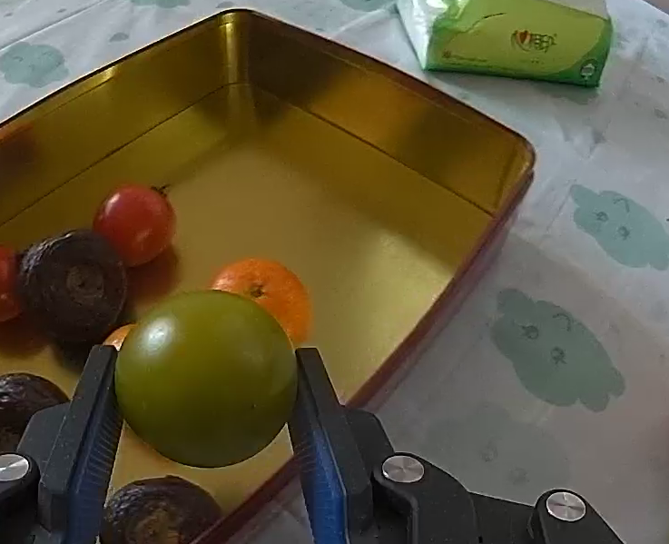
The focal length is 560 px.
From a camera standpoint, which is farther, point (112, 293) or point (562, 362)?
point (562, 362)

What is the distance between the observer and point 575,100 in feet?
1.102

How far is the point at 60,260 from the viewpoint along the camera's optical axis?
0.578ft

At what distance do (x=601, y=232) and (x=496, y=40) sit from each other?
0.134 meters

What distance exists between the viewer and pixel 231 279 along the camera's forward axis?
0.187 meters

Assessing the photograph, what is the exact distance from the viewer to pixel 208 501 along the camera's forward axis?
0.486 ft

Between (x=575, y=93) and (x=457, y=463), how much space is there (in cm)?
26.9

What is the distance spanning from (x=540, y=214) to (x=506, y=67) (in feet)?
0.388

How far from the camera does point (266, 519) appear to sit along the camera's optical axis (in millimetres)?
166

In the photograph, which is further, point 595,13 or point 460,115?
point 595,13

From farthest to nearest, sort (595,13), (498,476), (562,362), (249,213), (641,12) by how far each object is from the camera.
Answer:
(641,12)
(595,13)
(249,213)
(562,362)
(498,476)

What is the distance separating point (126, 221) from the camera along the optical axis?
20.1 cm

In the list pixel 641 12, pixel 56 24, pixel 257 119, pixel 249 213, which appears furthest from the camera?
pixel 641 12

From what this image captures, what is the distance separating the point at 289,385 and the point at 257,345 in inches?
0.43

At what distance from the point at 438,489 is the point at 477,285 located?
0.158 metres

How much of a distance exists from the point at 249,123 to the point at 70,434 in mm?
227

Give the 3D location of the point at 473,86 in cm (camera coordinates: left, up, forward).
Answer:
(-9.0, 11.1, 32.8)

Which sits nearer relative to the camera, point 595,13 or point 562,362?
point 562,362

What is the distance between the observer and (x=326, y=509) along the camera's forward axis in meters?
0.084

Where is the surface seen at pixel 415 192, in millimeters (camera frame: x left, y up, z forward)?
(-39, 36, 263)

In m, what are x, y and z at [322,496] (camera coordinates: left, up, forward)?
(0.000, -0.036, 0.086)

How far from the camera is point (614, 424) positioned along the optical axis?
0.653 ft

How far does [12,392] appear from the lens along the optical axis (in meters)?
0.145
